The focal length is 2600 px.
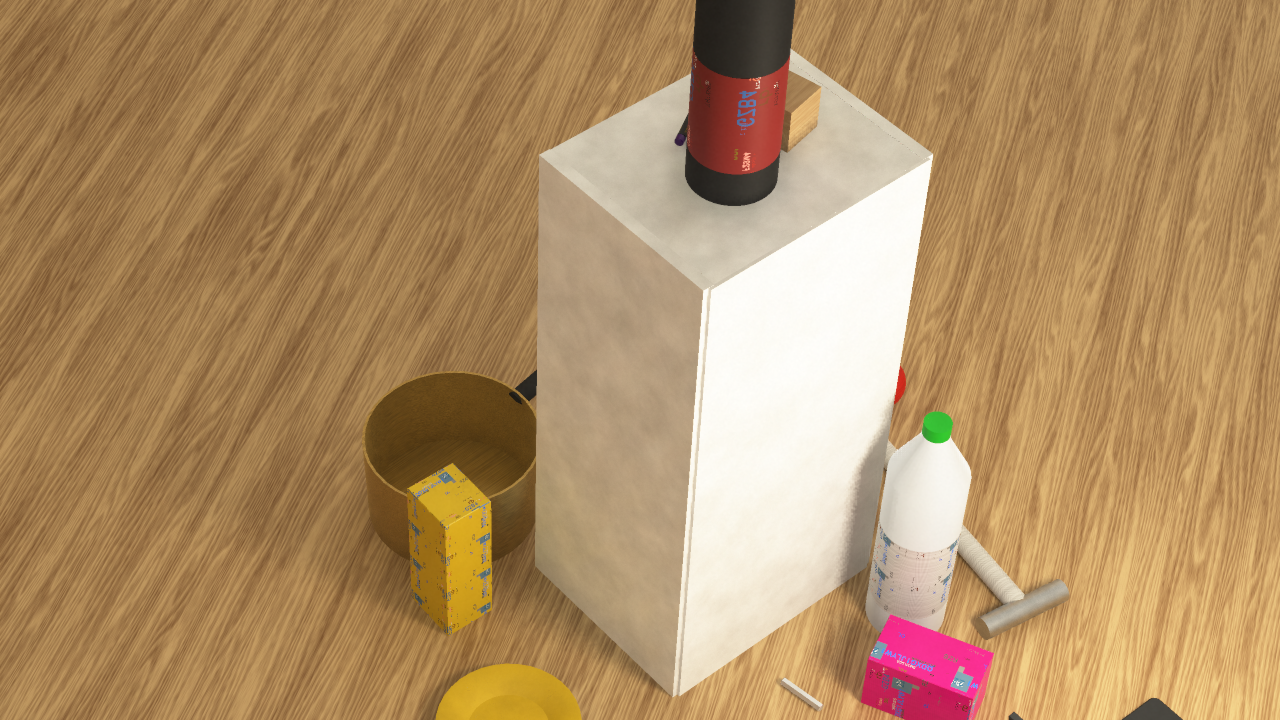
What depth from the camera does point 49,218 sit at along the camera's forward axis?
10.718ft

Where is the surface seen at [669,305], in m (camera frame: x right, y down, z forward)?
(0.027, -0.050, 2.404)

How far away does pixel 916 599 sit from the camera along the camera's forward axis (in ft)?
9.192

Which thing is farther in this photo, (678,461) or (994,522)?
(994,522)

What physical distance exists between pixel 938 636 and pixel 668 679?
11.47 inches

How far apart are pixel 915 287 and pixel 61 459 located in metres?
1.059

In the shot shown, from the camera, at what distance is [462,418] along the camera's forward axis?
3.005 metres

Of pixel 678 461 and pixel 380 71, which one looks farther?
pixel 380 71

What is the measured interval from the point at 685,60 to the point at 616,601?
3.261 ft

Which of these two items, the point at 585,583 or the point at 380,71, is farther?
the point at 380,71

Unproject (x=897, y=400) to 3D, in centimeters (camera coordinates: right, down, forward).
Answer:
(30.4, 4.8, 307.1)

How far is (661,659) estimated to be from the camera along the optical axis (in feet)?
9.089

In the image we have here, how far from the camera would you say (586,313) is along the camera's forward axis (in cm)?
253.7

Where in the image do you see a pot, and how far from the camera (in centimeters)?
(457, 434), 302.4 centimeters

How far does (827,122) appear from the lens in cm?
251.0

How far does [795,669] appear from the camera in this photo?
111.20 inches

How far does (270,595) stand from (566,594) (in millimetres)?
327

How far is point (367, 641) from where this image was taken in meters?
2.830
